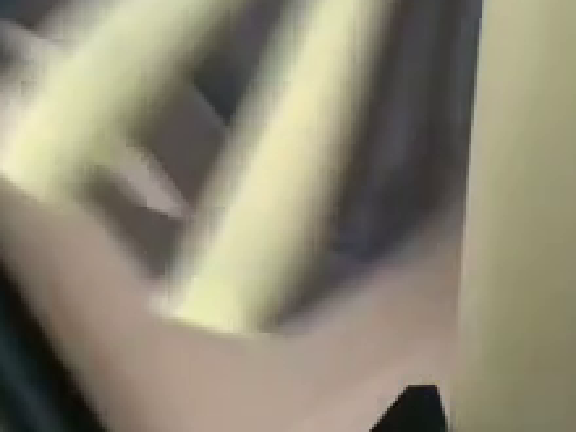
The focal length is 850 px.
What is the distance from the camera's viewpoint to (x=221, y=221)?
16.3 centimetres

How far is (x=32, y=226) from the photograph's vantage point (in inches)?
10.65

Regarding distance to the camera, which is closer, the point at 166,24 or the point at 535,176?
the point at 535,176

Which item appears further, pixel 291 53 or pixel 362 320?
pixel 362 320

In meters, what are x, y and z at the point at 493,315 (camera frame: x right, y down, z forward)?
(0.021, 0.010, 0.086)

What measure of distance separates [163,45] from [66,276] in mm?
123

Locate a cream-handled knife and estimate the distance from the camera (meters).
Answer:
[538, 181], 0.086 meters

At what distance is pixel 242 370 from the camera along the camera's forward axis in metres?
0.245

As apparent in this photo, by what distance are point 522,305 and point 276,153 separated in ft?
0.273

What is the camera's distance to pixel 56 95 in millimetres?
163

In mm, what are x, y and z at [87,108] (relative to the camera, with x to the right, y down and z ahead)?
(-35, -19, 162)

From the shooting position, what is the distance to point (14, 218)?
27.3 centimetres

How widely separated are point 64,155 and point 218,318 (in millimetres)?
40

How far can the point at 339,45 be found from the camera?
0.548 feet

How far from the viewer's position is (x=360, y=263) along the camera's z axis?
234mm

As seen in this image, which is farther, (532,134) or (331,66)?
(331,66)

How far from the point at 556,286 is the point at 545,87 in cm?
2.1

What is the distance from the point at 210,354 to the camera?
248mm
